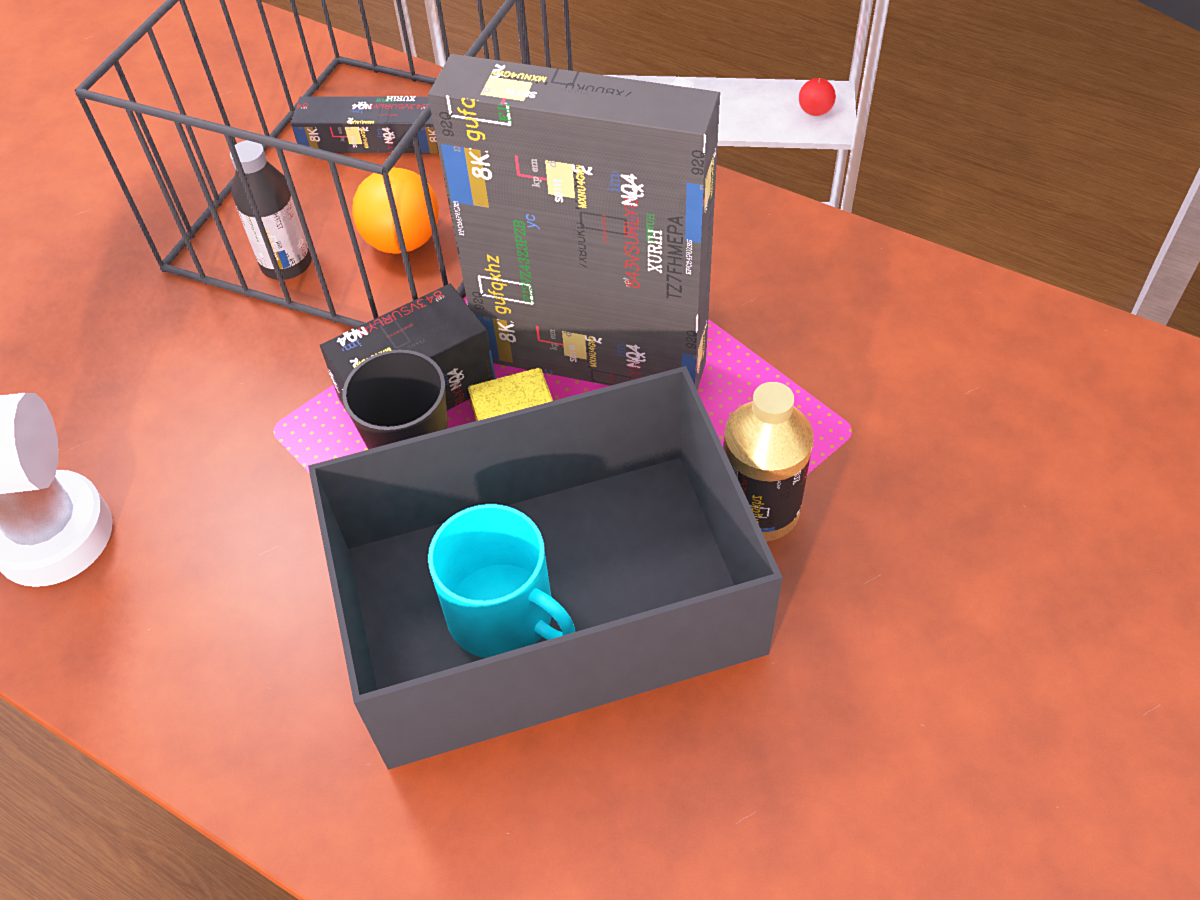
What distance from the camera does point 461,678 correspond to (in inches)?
30.84

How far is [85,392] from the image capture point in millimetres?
1087

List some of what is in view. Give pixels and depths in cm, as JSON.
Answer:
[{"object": "cup", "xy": [395, 397], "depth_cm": 98.4}]

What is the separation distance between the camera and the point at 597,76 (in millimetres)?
851

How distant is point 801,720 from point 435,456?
34.2 cm

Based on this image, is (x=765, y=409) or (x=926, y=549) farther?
(x=926, y=549)

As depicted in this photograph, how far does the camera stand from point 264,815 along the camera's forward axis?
0.85m

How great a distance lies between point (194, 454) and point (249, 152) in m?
0.28

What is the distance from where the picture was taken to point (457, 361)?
1017mm

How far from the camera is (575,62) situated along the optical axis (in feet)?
9.39

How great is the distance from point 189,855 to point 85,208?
40.17 inches

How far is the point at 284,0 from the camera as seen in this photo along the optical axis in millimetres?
3064

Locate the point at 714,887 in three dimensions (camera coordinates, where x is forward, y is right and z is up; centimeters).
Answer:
(80.5, 7.9, -30.1)

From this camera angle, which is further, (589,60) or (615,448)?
(589,60)

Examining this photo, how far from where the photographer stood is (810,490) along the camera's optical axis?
3.255 feet

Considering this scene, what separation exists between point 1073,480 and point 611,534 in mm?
392

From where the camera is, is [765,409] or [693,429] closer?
[765,409]

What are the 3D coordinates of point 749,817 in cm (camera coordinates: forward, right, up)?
(83.2, 10.6, -26.1)
